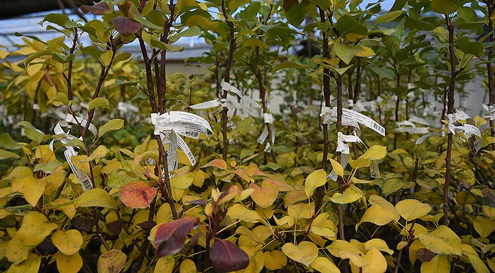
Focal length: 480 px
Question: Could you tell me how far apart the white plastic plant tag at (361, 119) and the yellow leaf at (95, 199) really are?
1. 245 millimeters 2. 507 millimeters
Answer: 2

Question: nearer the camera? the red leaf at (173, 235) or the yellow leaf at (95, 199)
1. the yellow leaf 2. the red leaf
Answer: 2

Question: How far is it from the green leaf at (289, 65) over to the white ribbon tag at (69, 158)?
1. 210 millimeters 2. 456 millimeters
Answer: 2

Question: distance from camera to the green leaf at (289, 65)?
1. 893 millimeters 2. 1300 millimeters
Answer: 1

